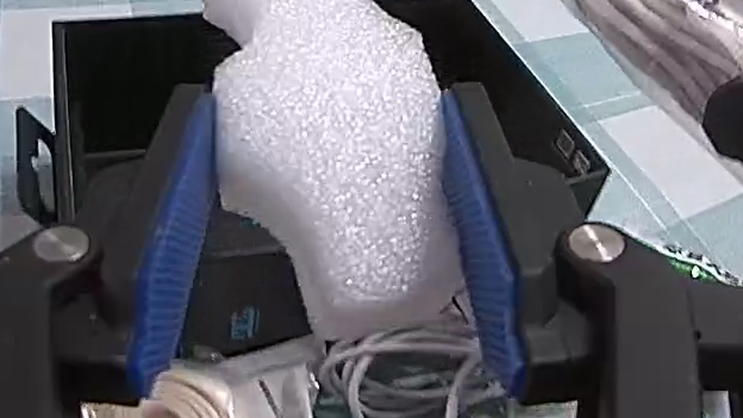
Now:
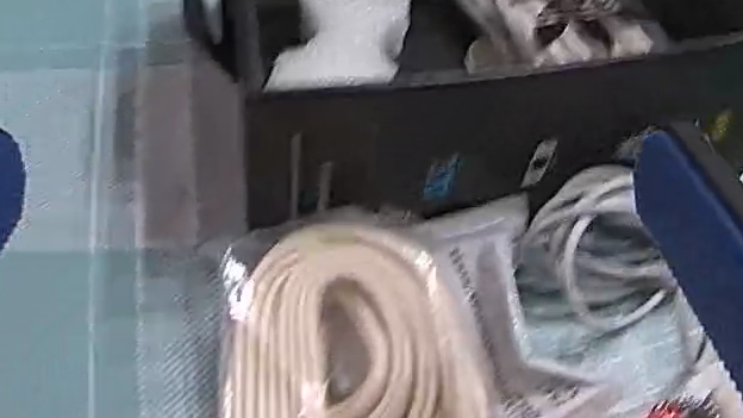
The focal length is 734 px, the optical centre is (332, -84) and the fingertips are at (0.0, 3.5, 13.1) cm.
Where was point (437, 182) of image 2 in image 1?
[241, 326]
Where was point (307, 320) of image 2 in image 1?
out of view
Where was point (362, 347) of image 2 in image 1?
out of view
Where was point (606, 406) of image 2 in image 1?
out of view
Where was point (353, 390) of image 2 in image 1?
out of view
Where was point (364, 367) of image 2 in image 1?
out of view
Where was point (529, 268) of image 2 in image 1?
[328, 392]
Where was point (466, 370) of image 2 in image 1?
out of view
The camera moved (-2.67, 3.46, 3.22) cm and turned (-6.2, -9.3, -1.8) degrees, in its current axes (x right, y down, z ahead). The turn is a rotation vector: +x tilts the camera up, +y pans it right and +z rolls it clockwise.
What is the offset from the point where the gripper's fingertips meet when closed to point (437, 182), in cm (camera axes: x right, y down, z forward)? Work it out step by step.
Match in image 1: (241, 326)
Lens distortion: too large to triangulate
Depth by eye ≈ 18.8 cm
Right of the camera ≈ 2.9 cm
Down from the camera ≈ 7.2 cm
From the fingertips = (right, down, depth) - fingertips = (2.9, 7.2, 18.8) - (0.0, 3.5, 13.1) = (2.9, 3.7, 5.7) cm
Between the fingers? no
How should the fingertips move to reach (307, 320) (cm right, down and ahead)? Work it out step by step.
Match in image 1: out of view, so can't triangulate
Depth by eye ≈ 15.7 cm
Right of the camera ≈ -0.6 cm
Down from the camera ≈ 9.7 cm
From the fingertips = (right, down, depth) - fingertips = (-0.6, 9.7, 15.7) - (0.0, 3.5, 13.1) = (-0.6, 6.2, 2.6) cm
Between the fingers? no
